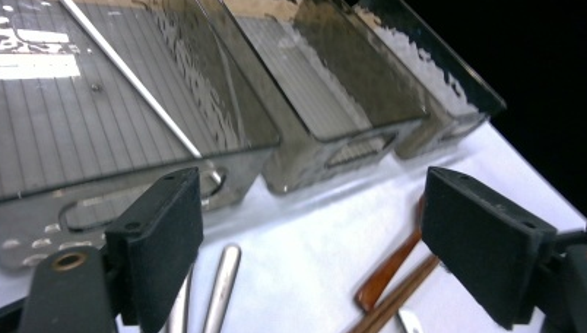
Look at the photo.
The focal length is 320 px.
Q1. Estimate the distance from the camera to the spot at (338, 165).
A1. 27.2cm.

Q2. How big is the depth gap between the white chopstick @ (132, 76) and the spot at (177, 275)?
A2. 18.8cm.

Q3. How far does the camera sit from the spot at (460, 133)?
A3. 39.3cm.

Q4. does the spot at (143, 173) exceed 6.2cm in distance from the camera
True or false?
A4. True.

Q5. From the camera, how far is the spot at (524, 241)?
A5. 6.6cm.

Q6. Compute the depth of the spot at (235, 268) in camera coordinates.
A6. 21.5cm.

